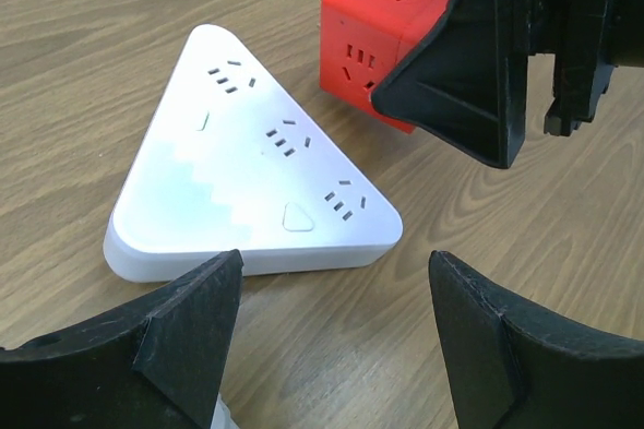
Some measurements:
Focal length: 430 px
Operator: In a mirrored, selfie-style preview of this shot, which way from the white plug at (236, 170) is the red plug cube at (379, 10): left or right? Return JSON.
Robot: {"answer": "left"}
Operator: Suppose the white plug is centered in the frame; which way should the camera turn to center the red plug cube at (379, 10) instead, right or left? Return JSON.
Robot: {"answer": "right"}
